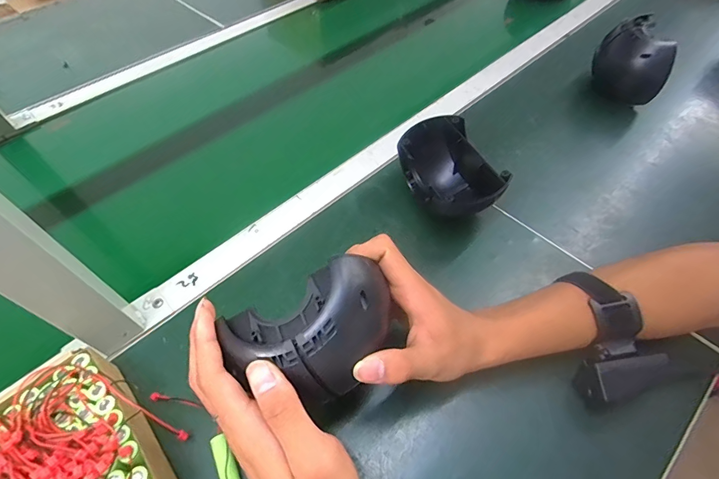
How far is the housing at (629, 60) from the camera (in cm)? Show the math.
Edge pixels: (638, 15), (638, 105)
Actual size ≈ 12.9 cm
Apparent size = 105 - 15 = 90 px
Focal length ≈ 380 px
Distance = focal length · actual size / apparent size = 380 · 12.9 / 90 = 54.5 cm
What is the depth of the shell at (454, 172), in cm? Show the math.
Edge pixels: (412, 126), (483, 209)
Actual size ≈ 12.7 cm
Apparent size = √((483 - 412)² + (209 - 126)²) = 109 px
Distance = focal length · actual size / apparent size = 380 · 12.7 / 109 = 44.3 cm
